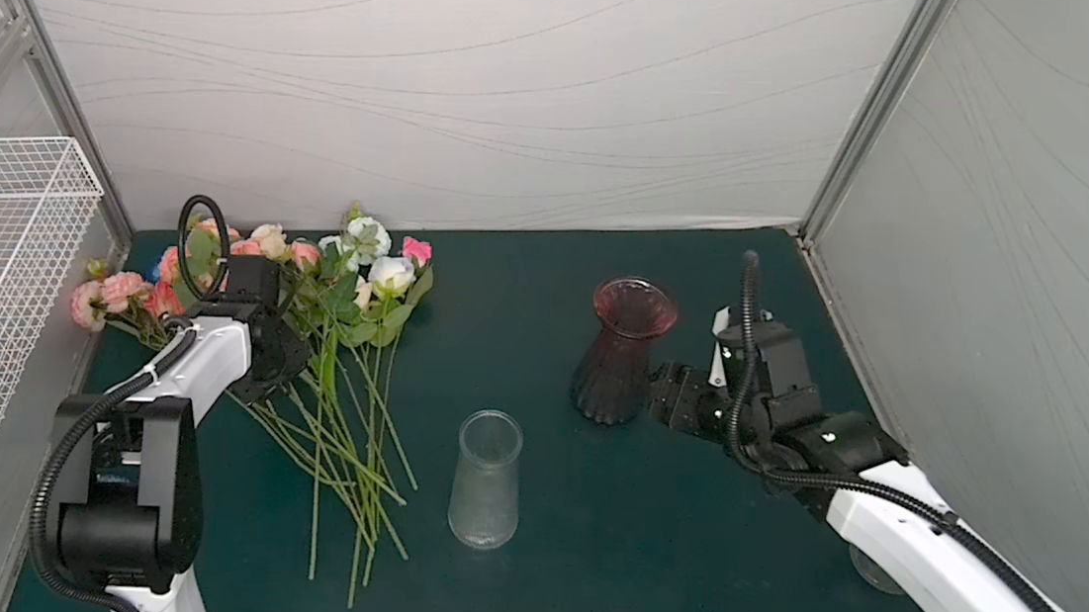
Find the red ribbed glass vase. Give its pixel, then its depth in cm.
(613, 393), 95.0 cm
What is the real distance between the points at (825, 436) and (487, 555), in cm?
45.5
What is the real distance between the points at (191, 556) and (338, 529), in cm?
38.4
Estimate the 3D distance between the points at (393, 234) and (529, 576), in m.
0.57
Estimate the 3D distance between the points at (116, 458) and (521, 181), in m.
0.82
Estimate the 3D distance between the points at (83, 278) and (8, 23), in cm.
38.0
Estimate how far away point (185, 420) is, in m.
0.51
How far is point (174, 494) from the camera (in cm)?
50.3
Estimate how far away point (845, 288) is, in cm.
122.6
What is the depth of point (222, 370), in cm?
64.7
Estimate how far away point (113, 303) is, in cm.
107.2
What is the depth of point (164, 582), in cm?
51.6
